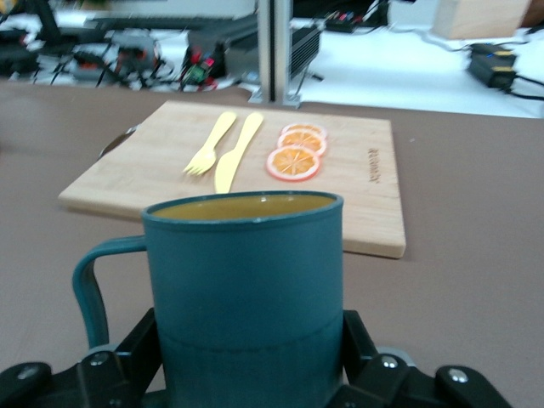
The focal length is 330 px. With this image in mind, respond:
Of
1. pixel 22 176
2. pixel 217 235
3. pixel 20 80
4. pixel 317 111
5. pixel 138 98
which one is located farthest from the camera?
pixel 20 80

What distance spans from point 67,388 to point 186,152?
0.307 meters

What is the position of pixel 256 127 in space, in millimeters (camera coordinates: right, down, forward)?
(-23, -101, 420)

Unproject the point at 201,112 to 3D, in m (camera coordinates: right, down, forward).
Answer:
(-0.105, -0.135, 0.467)

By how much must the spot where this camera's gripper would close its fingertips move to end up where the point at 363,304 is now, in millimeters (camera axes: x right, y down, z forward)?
(76, 10, 81)

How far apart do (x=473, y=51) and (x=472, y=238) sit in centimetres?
59.4

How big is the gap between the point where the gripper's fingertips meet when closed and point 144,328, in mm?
55

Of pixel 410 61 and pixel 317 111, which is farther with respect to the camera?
pixel 410 61

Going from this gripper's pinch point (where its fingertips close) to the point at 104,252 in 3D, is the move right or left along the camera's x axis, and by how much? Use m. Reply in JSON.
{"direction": "left", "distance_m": 0.059}

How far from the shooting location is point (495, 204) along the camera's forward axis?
0.335 metres

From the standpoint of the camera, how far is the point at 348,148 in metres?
0.391

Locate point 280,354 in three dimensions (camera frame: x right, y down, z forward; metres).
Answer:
(0.002, 0.048, 0.108)

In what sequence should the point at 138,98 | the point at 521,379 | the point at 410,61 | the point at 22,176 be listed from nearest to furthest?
the point at 521,379, the point at 22,176, the point at 138,98, the point at 410,61

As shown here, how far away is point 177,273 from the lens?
104 millimetres

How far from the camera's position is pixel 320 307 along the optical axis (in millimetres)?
113

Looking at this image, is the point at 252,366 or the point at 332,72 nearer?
the point at 252,366

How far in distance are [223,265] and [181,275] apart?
0.049 feet

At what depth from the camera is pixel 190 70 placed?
2.019ft

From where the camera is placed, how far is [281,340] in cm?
10.7

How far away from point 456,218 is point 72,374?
0.325 metres

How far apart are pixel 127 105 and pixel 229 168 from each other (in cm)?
29.1

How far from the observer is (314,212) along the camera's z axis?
10.5 cm

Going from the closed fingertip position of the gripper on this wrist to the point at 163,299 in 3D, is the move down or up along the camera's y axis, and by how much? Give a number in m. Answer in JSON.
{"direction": "up", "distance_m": 0.031}

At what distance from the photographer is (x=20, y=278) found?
26.5 centimetres

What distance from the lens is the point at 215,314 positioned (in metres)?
0.103

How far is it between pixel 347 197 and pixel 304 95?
32.0 centimetres
